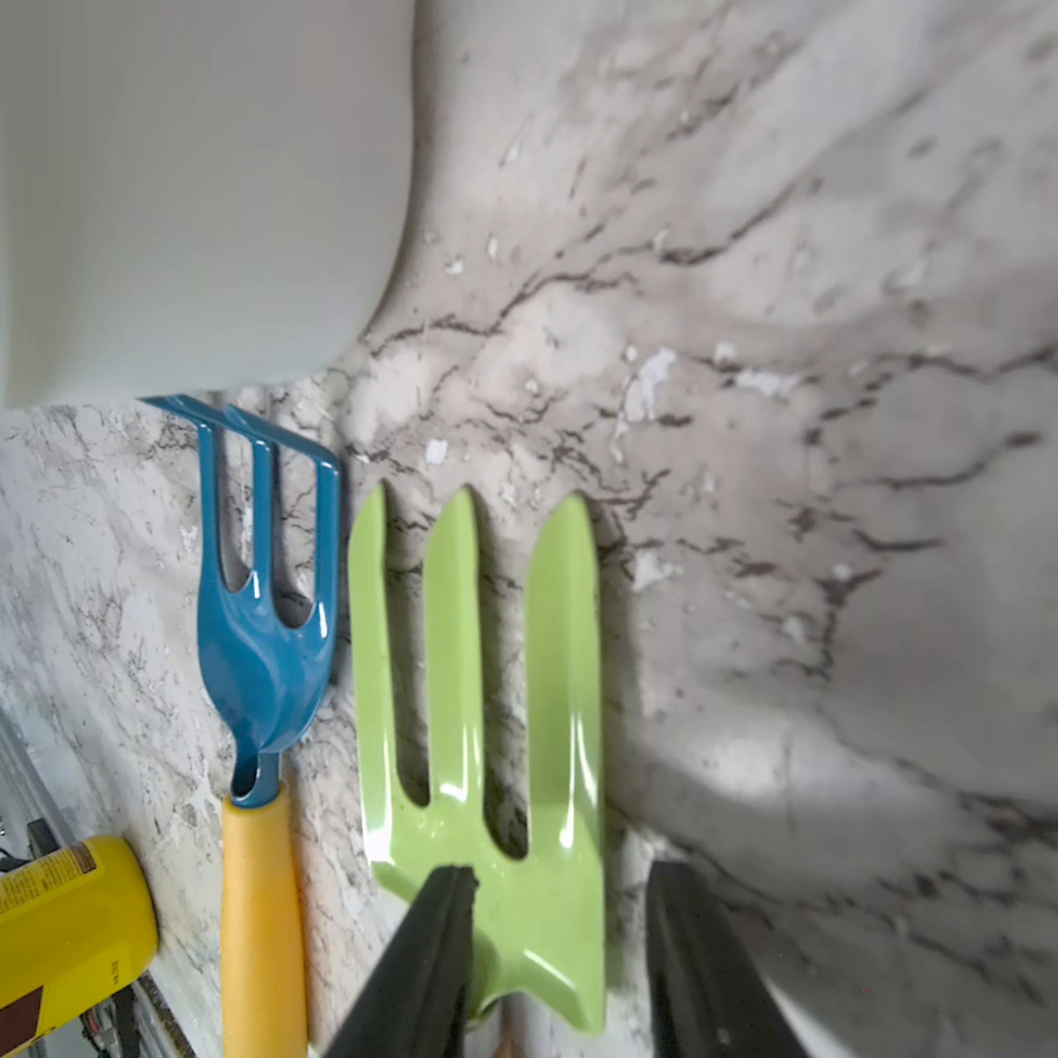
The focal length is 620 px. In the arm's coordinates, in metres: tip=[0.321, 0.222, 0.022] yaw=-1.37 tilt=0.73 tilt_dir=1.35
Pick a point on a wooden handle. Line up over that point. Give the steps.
Wooden handle: pixel (263, 929)
Where the gripper would land: (589, 868)
Error right in the picture ≈ -0.113 m
Error up in the picture ≈ -0.070 m
Picture right, in the arm's axes = (cos(yaw), sin(yaw)) = (cos(-1.37), sin(-1.37)) = (0.199, -0.980)
Picture up, in the arm's axes = (-sin(yaw), cos(yaw)) = (0.980, 0.199)
Move = error right × picture right + error up × picture up = -0.113 × (0.199, -0.980) + (-0.070) × (0.980, 0.199) = (-0.091, 0.097) m
New position = tip + move = (0.321, 0.222) + (-0.091, 0.097) = (0.230, 0.319) m
Distance to move = √((-0.091)² + 0.097²) = 0.133 m
Already lined up (within 0.02 m)? 0.133 ≥ 0.02, so no
